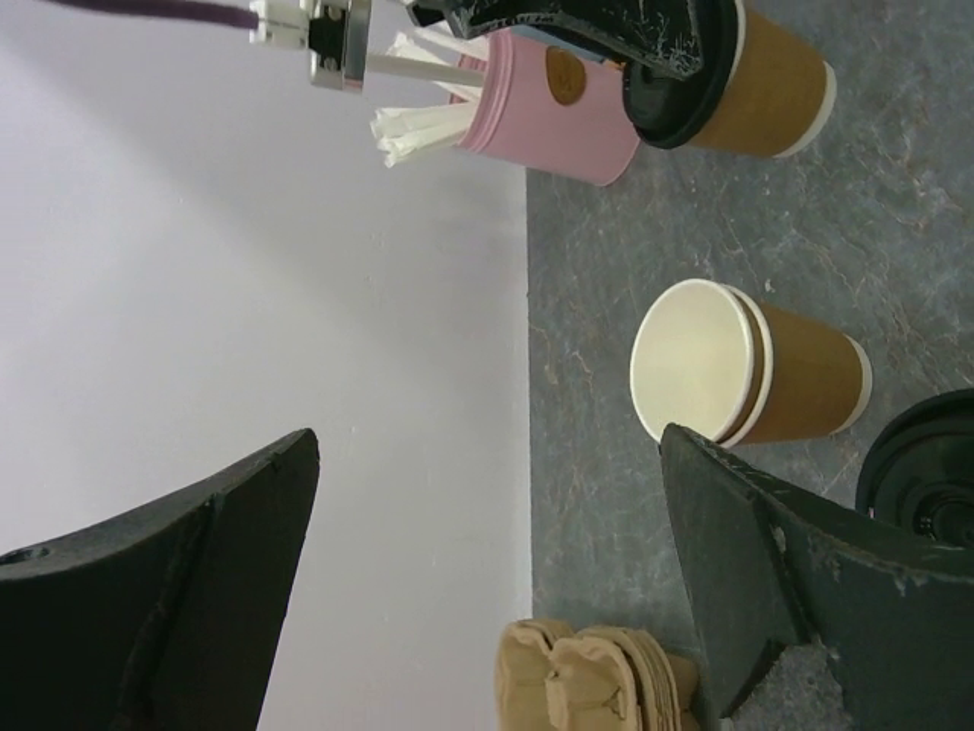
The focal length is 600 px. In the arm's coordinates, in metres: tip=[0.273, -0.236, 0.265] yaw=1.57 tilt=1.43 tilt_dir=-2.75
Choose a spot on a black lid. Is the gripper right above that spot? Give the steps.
Black lid: at (918, 471)
Going straight down, the gripper lands at: (894, 463)
Gap right in the picture ≈ 0.007 m
Gap up in the picture ≈ -0.004 m
Picture right, in the arm's axes = (cos(yaw), sin(yaw)) = (cos(1.57), sin(1.57)) = (0.001, 1.000)
Picture up, in the arm's axes = (-sin(yaw), cos(yaw)) = (-1.000, 0.001)
Move = gap right * picture right + gap up * picture up = 0.007 * (0.001, 1.000) + (-0.004) * (-1.000, 0.001) = (0.004, 0.007) m
New position = tip + move = (0.273, -0.236) + (0.004, 0.007) = (0.277, -0.229) m
Length of the move = sqrt(0.004^2 + 0.007^2) = 0.008 m
Lined up (within 0.02 m)? 0.008 < 0.02, so yes
